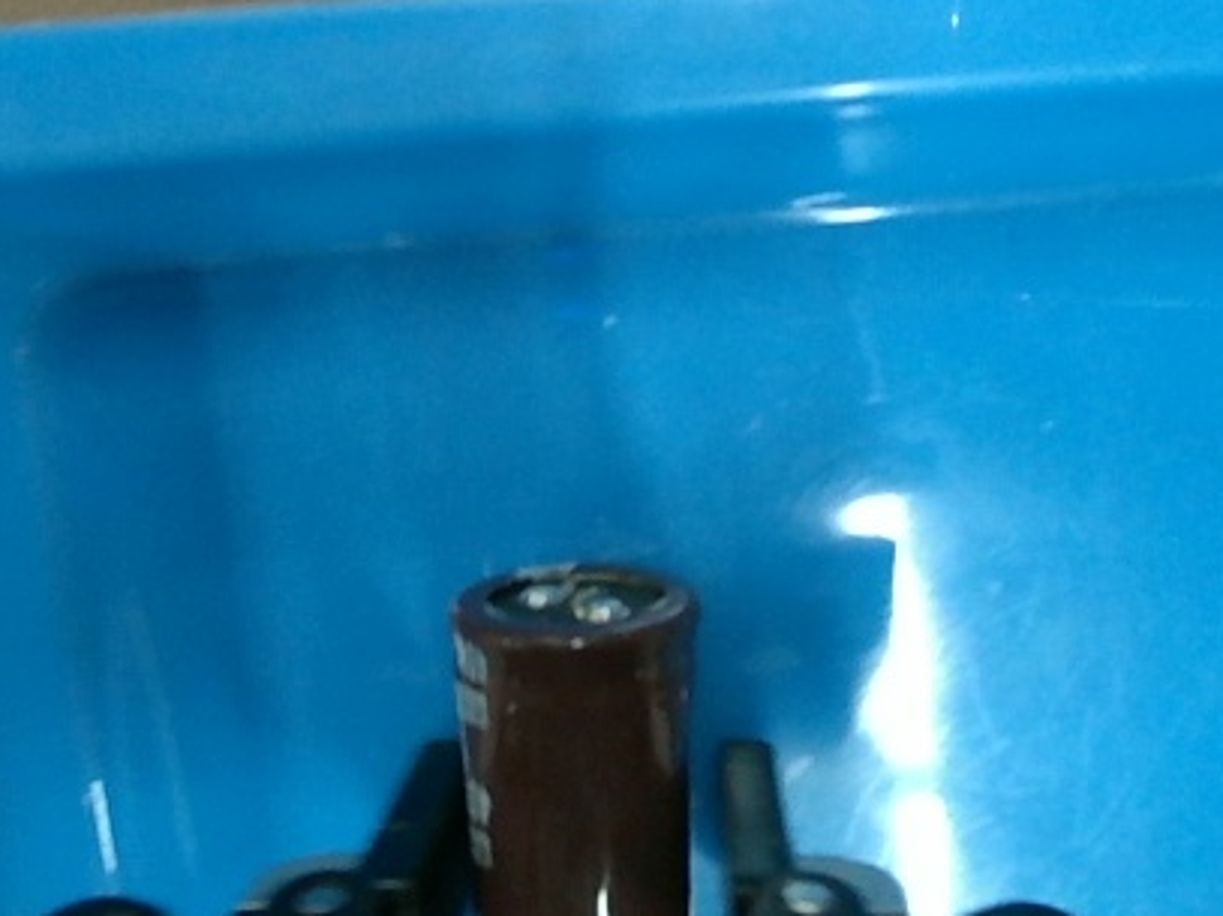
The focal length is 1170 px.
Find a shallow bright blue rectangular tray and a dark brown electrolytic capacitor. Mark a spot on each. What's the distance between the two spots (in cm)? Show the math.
Shallow bright blue rectangular tray: pixel (1086, 343), depth ≈ 15.1 cm
Dark brown electrolytic capacitor: pixel (572, 653), depth ≈ 11.7 cm
Offset across the image ≈ 7.2 cm
Depth offset = 15.1 - 11.7 = 3.4 cm
Straight-line distance = √(offset across the image² + depth offset²) = √(7.2² + 3.4²) = 8.0 cm
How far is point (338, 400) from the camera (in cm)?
14.7
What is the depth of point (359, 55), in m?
0.112
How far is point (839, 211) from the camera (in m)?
0.147
